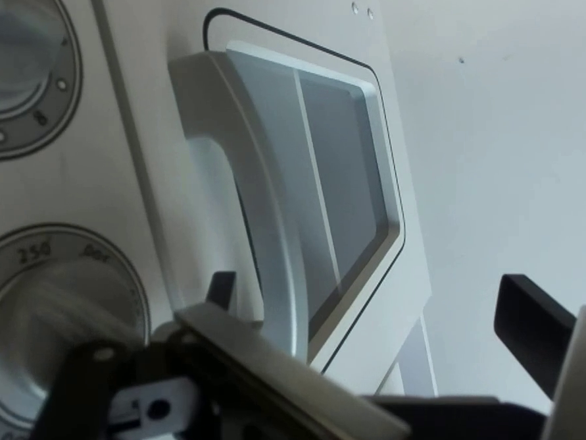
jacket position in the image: Jacket not found
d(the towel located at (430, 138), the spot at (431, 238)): Not found
